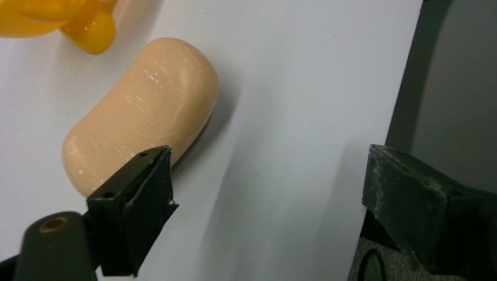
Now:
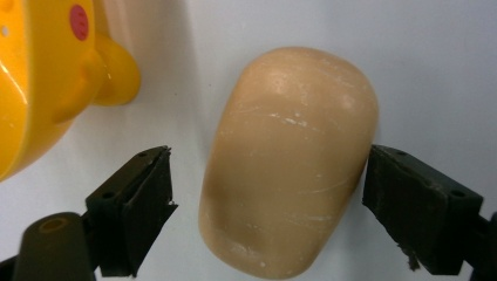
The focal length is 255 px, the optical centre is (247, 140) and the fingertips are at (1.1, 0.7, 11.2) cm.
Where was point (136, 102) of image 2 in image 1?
[102, 56]
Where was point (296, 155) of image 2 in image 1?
[146, 103]
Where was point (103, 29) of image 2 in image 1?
[108, 4]
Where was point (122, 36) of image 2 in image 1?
[118, 14]
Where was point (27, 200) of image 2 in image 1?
out of view
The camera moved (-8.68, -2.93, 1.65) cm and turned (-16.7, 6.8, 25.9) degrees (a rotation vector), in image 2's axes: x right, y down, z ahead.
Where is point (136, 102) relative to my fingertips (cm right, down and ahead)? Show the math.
In image 1: (102, 56)
Lens distortion: small
With the camera's turn undone = (102, 56) rotated by (16.7, -6.8, -25.9) degrees = (-7, 53)
Shift in x = -7 - 136 = -143 px
Pixels from centre = -7 - 247 = -254 px
Depth = (focal length × move right - pixels from centre × move ahead) / shift = (255 × (-8.68) - (-254) × 1.65) / (-143) = (-2213.4 - (-419.1)) / (-143) = -1794.3 / (-143) = 12.5 cm
Right of the camera = (x - centre x) × depth / focal length = (136 - 247) × 12.5 / 255 = -5.4 cm
Down from the camera = (y - centre y) × depth / focal length = (102 - 140) × 12.5 / 255 = -1.9 cm
From the fingertips = (right, down, depth) - fingertips = (-5.4, -1.9, 12.5) - (1.1, 0.7, 11.2) = (-6.5, -2.6, 1.3) cm
Between the fingers? no
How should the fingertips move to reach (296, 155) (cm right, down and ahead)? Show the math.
In image 1: (146, 103)
Lens distortion: small
With the camera's turn undone = (146, 103) rotated by (16.7, -6.8, -25.9) degrees = (77, 83)
Shift in x = 77 - 296 = -219 px
Pixels from centre = 77 - 247 = -170 px
Depth = (focal length × move right - pixels from centre × move ahead) / shift = (255 × (-8.68) - (-170) × 1.65) / (-219) = (-2213.4 - (-280.5)) / (-219) = -1932.9 / (-219) = 8.8 cm
Right of the camera = (x - centre x) × depth / focal length = (296 - 247) × 8.8 / 255 = 1.7 cm
Down from the camera = (y - centre y) × depth / focal length = (155 - 140) × 8.8 / 255 = 0.5 cm
From the fingertips = (right, down, depth) - fingertips = (1.7, 0.5, 8.8) - (1.1, 0.7, 11.2) = (0.6, -0.2, -2.4) cm
Between the fingers? yes
